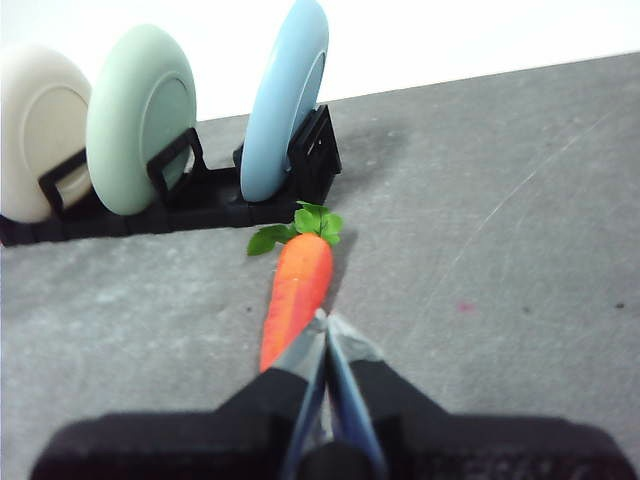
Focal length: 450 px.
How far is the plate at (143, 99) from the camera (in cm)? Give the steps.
Actual size ≈ 16.5 cm
Edges: (96, 191), (176, 44)
Size in pixels = sqrt((176 - 96)^2 + (191 - 44)^2) = 167 px
Distance from the camera = focal length * actual size / size in pixels = 450 * 16.5 / 167 = 44.5 cm
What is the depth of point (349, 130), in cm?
62.4
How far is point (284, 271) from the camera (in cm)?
32.2
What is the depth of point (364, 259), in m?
0.37
